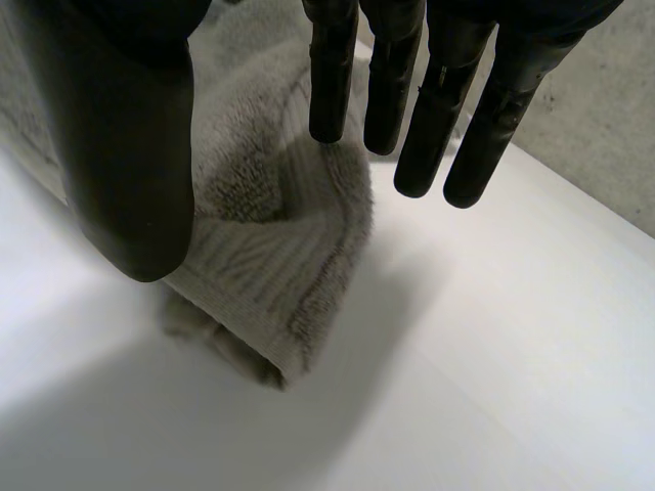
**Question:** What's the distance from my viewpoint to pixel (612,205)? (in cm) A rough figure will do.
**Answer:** Approx. 57 cm.

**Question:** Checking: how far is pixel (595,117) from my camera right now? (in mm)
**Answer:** Approx. 548 mm.

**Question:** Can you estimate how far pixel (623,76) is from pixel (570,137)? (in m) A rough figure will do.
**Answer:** Approx. 0.09 m.

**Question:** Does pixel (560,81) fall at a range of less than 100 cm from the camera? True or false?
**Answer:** True.

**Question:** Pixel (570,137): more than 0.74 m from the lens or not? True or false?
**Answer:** False.

